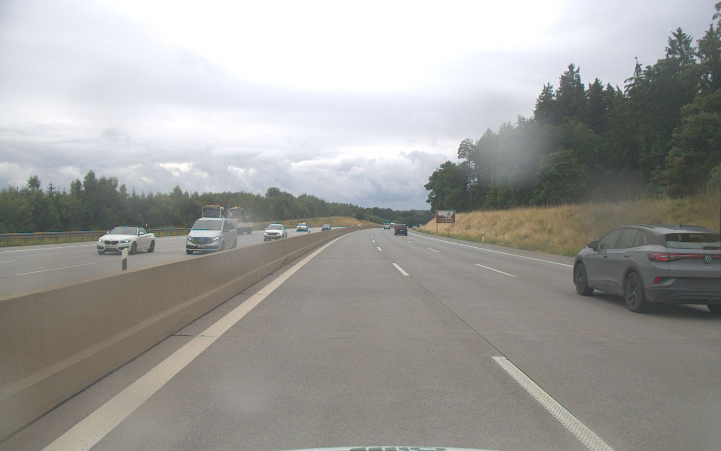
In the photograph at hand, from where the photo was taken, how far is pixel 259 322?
949cm

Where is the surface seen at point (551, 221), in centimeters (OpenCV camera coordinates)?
(1761, -5, 5770)

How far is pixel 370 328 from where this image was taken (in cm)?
902

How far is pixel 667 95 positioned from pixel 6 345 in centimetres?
8091

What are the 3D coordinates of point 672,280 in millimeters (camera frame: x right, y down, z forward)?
(5161, 944, 10214)

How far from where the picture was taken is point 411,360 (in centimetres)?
697

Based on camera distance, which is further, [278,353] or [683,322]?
[683,322]

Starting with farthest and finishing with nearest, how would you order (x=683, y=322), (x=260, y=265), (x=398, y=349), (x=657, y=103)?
(x=657, y=103) → (x=260, y=265) → (x=683, y=322) → (x=398, y=349)

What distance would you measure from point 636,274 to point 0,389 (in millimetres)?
10577

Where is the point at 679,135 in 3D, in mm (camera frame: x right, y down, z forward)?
(25560, -6754, 49586)

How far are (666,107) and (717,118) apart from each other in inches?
1521

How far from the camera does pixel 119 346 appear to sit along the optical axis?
6.32 metres

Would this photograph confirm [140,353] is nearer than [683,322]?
Yes

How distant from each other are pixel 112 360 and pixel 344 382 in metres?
2.37

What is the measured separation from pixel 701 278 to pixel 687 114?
163 feet

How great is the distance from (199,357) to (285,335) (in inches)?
67.4

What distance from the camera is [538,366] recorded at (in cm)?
677

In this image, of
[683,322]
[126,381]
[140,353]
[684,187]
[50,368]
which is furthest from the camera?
[684,187]

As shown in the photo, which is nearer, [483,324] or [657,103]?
[483,324]

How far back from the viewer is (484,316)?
10406 mm

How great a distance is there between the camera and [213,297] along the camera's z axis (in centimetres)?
1064

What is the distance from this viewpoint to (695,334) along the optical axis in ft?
29.6

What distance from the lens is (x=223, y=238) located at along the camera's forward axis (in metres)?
33.7
